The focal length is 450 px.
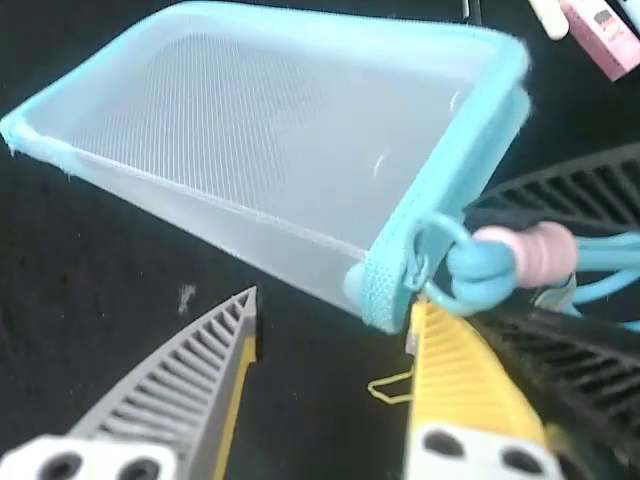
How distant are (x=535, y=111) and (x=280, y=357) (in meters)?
0.230

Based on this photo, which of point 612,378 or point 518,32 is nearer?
point 612,378

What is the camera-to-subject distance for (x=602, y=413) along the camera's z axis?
0.332ft

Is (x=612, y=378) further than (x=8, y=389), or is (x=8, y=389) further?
(x=8, y=389)

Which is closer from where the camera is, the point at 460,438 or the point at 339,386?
the point at 460,438

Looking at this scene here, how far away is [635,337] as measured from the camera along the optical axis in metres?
0.104

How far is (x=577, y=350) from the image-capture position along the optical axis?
0.361 feet

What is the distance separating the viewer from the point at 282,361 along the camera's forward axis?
0.266m

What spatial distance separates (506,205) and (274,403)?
182 millimetres

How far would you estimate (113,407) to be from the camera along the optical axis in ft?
0.277

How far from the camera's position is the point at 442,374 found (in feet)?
0.334

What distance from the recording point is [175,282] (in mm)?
274

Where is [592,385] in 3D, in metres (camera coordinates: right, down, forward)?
(0.064, 0.034, 0.106)

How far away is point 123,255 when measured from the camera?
0.280 meters

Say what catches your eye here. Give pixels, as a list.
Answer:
- blue cord (480, 264)

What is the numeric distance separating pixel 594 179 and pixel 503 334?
0.046 meters

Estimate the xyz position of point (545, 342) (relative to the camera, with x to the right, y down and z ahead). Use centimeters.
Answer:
(5.8, 2.6, 11.6)

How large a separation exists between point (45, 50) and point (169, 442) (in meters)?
0.381
